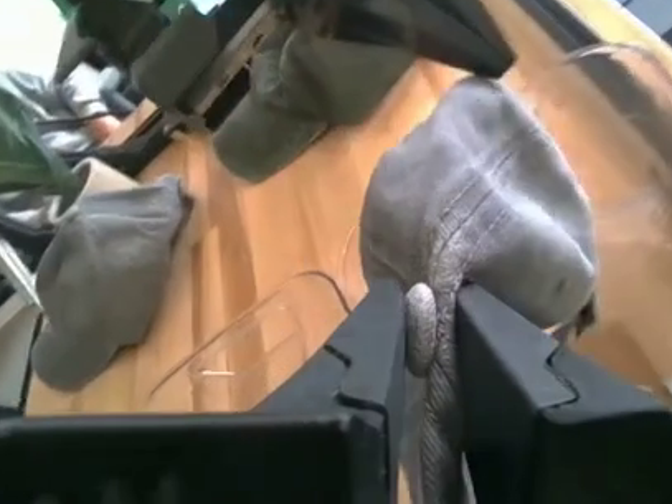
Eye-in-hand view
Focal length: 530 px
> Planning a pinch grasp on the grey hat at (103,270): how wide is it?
5.2in
